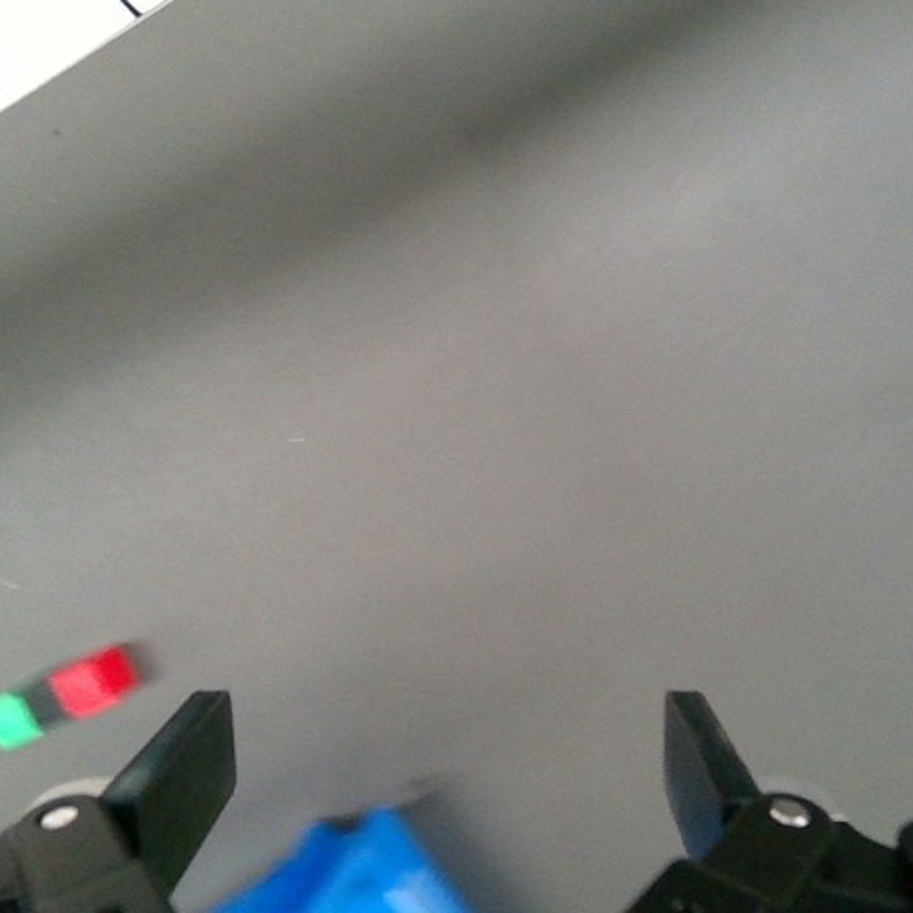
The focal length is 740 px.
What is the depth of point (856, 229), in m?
0.512
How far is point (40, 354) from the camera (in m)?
0.550
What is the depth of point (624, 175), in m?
0.514
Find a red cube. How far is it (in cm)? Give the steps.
Location: (94, 683)
Edges: (83, 659), (107, 707)
Apparent size = √((107 − 83)² + (707 − 659)²) = 54 px
True size ≈ 4.1 cm
Distance from the camera = focal length × true size / apparent size = 740 × 4.1 / 54 = 56.2 cm
